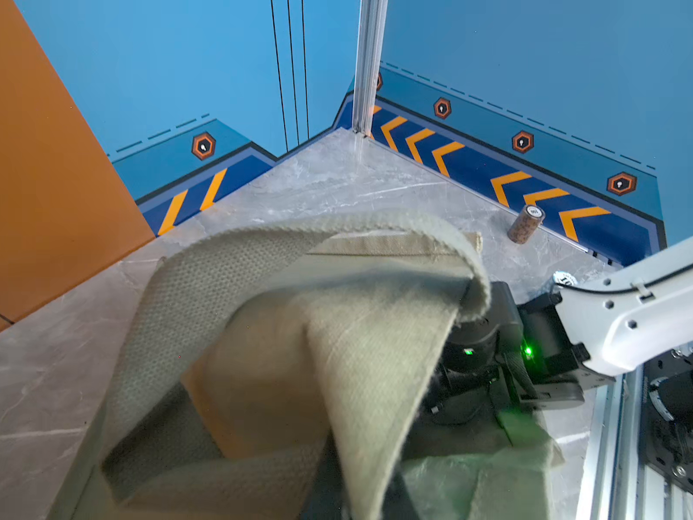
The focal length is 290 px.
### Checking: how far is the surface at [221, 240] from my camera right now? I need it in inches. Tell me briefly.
About 3.3 inches from the camera.

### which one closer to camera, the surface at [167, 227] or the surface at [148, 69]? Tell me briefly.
the surface at [148, 69]

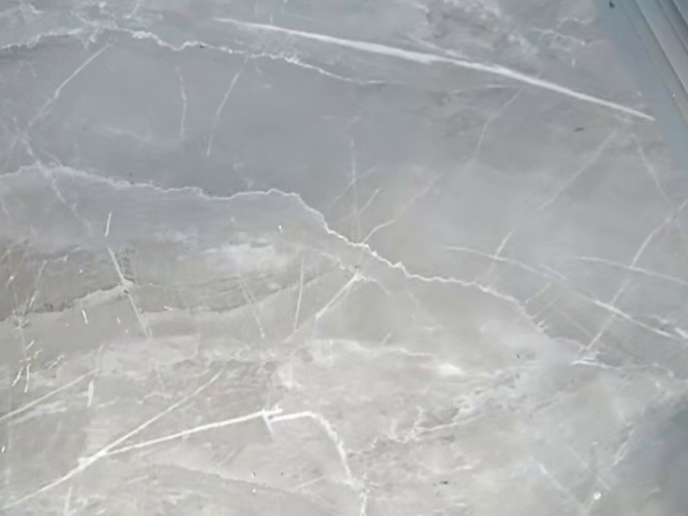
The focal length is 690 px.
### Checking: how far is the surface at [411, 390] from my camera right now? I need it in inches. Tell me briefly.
About 13.0 inches from the camera.

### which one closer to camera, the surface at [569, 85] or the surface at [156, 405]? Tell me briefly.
the surface at [156, 405]

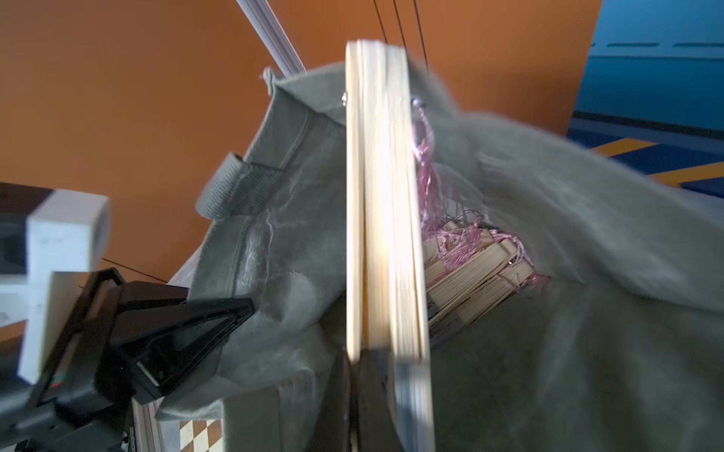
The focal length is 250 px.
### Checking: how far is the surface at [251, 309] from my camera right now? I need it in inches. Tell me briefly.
About 7.5 inches from the camera.

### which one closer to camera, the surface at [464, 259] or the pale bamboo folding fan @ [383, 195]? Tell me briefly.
the pale bamboo folding fan @ [383, 195]

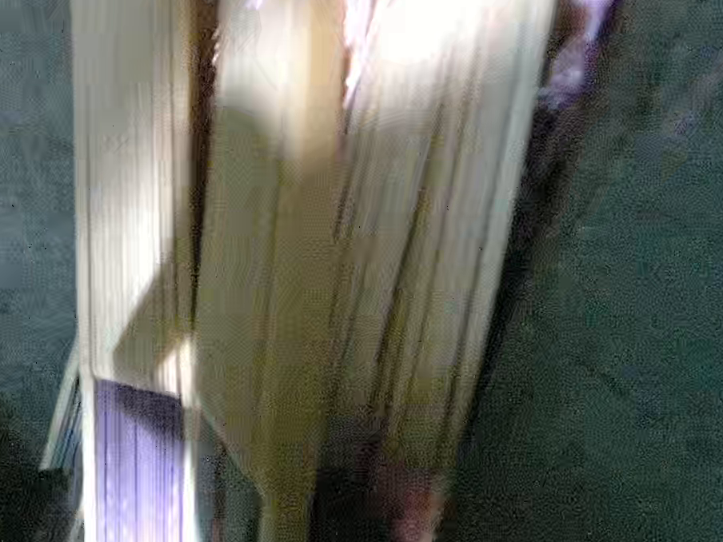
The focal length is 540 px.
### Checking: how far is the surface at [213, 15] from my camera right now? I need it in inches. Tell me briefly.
About 2.9 inches from the camera.

